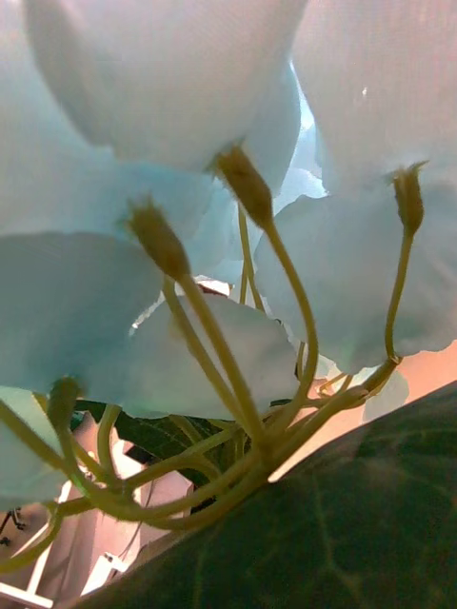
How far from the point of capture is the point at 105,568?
2155 mm
